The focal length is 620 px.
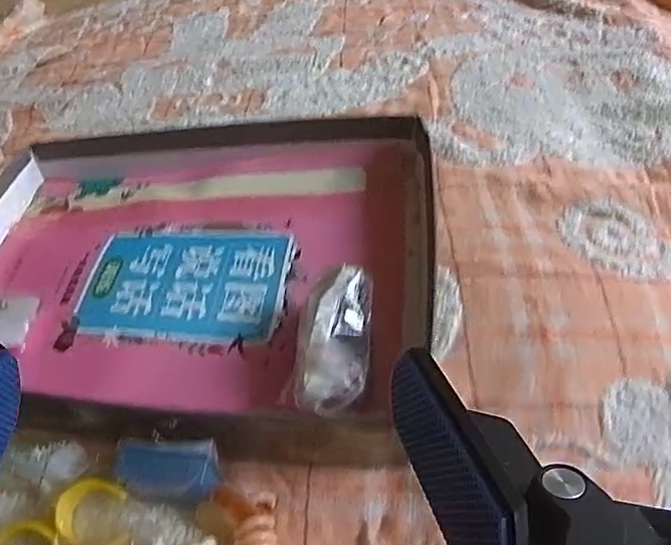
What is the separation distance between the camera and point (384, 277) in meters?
0.339

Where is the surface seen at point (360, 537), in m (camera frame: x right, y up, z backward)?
(0.014, -0.110, -0.241)

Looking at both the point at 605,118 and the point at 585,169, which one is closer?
the point at 585,169

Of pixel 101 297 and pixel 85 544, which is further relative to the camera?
pixel 101 297

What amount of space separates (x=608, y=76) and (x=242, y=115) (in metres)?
0.311

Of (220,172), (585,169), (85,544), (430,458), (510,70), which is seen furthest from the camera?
(510,70)

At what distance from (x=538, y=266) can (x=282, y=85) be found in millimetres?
297

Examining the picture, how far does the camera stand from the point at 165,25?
0.672m

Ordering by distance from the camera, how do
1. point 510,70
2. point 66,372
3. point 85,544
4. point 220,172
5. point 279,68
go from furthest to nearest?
point 279,68, point 510,70, point 220,172, point 66,372, point 85,544

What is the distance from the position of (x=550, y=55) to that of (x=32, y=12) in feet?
2.356

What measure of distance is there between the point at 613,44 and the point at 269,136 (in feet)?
1.118

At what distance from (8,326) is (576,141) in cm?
39.3

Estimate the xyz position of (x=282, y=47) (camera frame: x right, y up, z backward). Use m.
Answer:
(-0.048, 0.221, -0.581)

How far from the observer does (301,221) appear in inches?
14.97

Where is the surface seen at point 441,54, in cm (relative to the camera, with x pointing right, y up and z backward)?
(10.0, 19.0, -52.6)

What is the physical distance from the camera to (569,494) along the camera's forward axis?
8.1 cm

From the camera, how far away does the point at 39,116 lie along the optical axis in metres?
0.535

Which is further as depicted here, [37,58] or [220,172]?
[37,58]

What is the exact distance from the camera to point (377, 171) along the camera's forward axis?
0.405 m

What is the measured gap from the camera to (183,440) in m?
0.254

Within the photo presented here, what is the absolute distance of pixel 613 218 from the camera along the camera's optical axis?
0.345m

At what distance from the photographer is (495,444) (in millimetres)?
94

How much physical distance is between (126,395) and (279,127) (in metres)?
0.207
